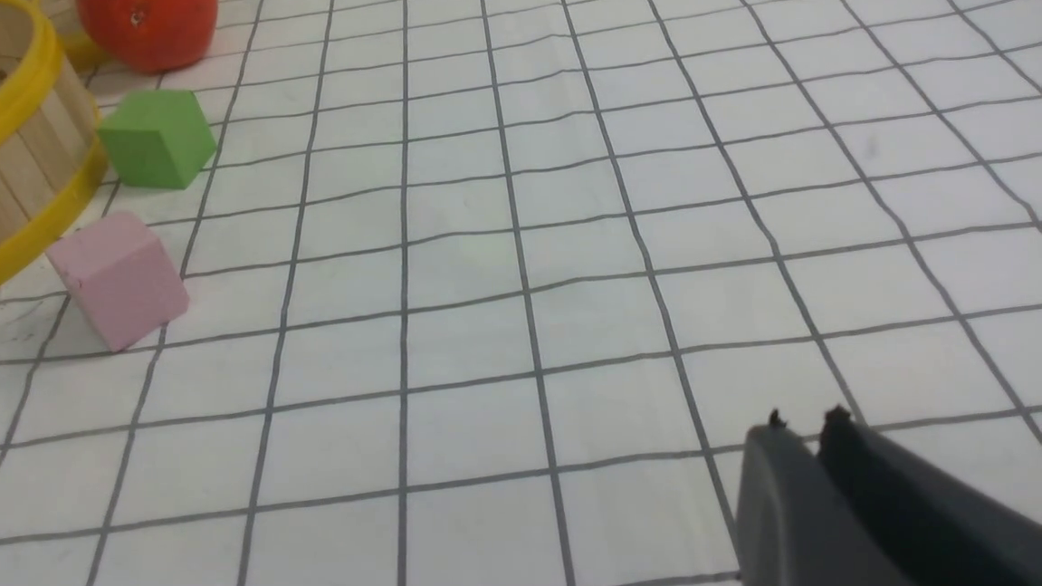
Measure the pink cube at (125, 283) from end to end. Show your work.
Real size ~ 4.6 cm
Opposite edges: (89, 224), (154, 329)
Size in pixels = sqrt((154 - 89)**2 + (329 - 224)**2) = 123 px
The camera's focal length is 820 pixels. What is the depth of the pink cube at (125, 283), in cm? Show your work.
Distance = focal length * real size / size in pixels = 820 * 4.6 / 123 = 30.7 cm
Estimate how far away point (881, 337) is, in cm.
27.4
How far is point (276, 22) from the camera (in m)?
0.516
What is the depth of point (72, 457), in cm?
28.5
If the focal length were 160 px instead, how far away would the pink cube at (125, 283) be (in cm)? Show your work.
Distance = focal length * real size / size in pixels = 160 * 4.6 / 123 = 6.0 cm
